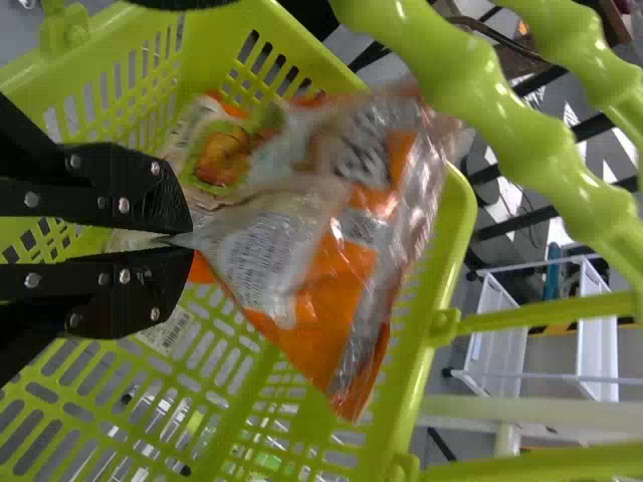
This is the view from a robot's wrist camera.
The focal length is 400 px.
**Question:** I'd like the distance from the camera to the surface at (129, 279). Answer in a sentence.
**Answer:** That's 5 inches.

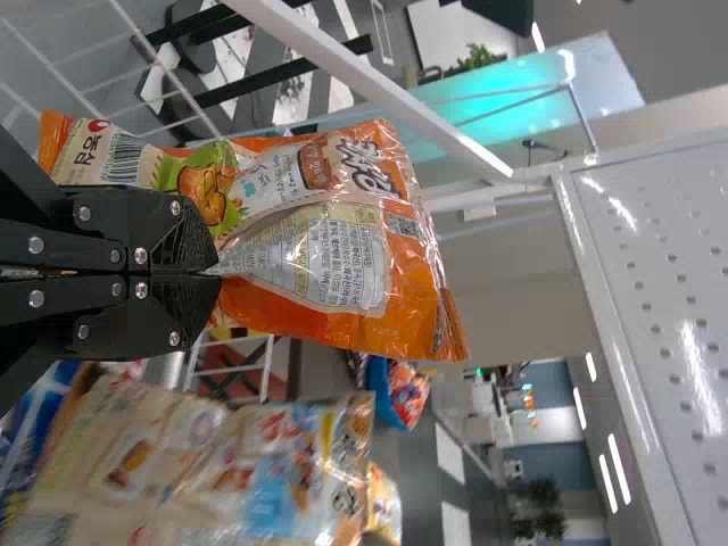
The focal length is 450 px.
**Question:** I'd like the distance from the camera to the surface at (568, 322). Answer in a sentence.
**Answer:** That's 67 inches.

